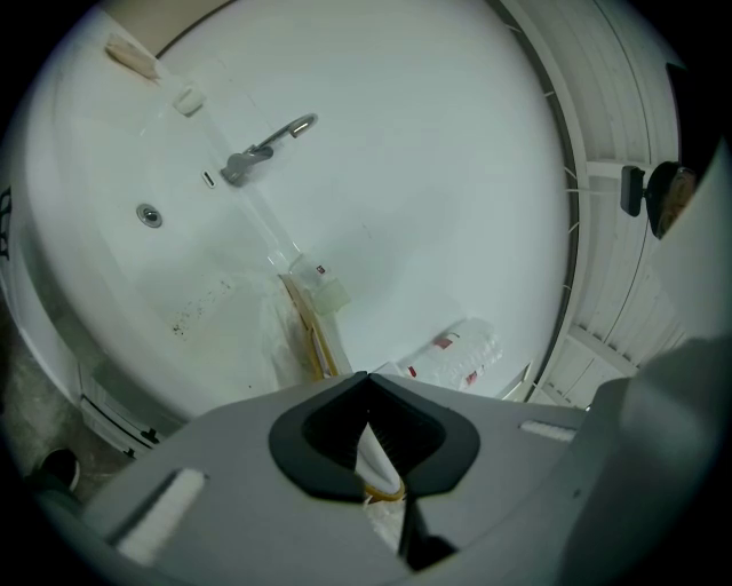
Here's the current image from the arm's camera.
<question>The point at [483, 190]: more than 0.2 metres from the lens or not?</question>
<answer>yes</answer>
